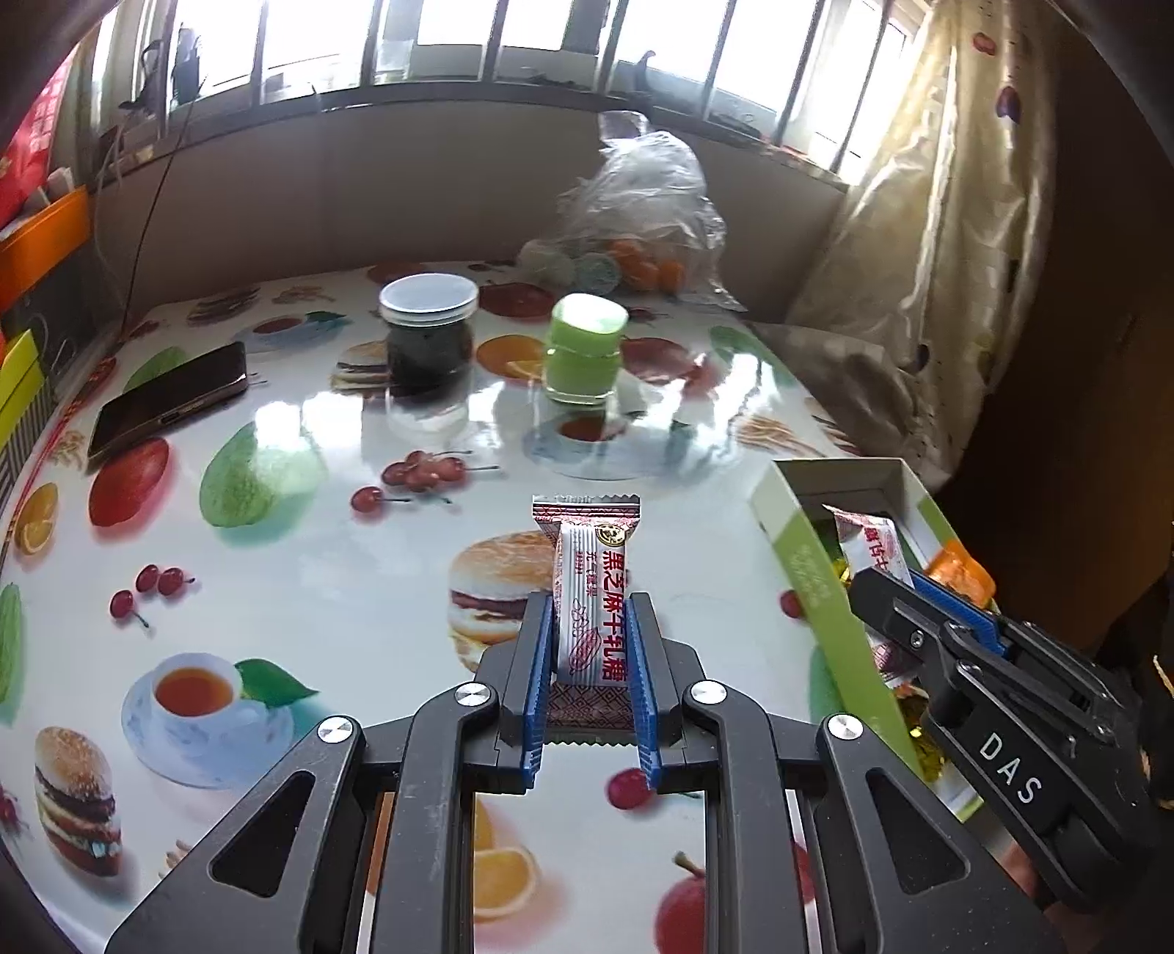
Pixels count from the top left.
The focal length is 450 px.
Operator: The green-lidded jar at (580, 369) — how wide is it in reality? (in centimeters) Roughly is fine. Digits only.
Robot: 5
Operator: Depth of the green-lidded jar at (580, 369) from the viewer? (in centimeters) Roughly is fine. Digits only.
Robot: 29
